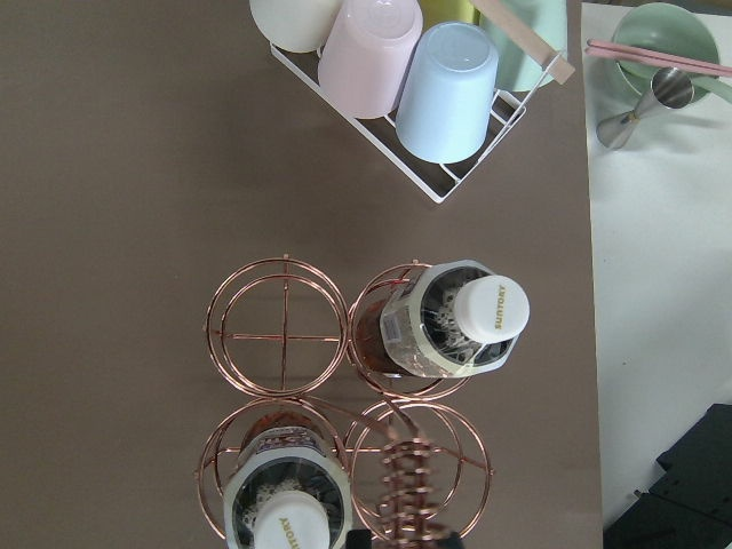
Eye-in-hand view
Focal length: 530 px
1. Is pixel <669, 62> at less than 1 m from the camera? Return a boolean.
true
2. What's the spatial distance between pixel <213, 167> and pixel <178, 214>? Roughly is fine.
About 0.06 m apart.
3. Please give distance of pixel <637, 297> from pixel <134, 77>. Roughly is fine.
Approximately 0.60 m.
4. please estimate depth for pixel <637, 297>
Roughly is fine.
That's 0.63 m.
